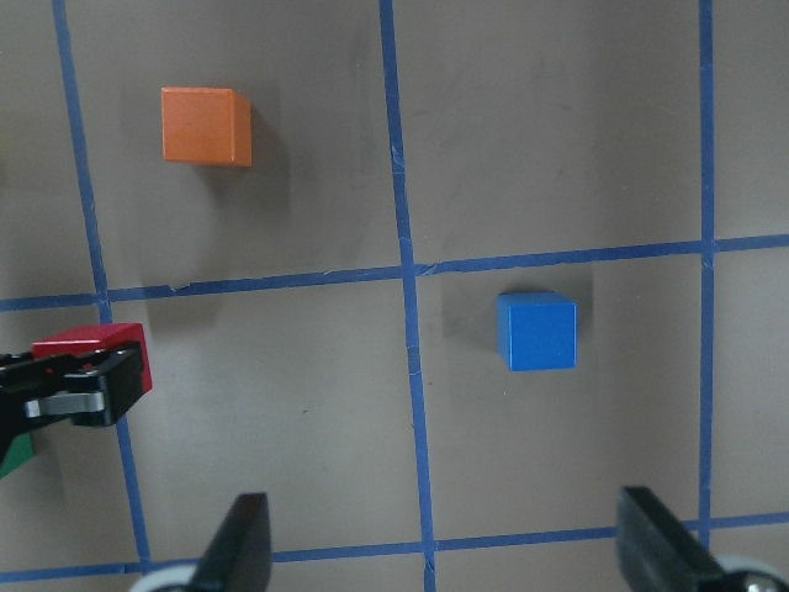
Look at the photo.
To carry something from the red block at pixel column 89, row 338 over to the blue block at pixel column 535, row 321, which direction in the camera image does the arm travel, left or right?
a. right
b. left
a
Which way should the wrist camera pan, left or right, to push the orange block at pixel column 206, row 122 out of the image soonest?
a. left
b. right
b
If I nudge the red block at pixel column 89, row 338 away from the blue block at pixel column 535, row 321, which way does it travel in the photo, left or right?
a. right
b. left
b
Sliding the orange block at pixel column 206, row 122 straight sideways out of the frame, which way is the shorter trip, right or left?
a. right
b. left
b
